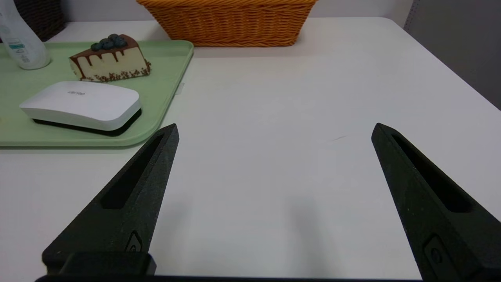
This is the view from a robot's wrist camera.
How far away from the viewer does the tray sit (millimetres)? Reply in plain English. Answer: From the viewpoint of this photo, the tray is 425 millimetres away.
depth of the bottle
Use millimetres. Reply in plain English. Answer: The camera sees the bottle at a depth of 379 millimetres.
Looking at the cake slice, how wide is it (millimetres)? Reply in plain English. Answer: The breadth of the cake slice is about 56 millimetres.
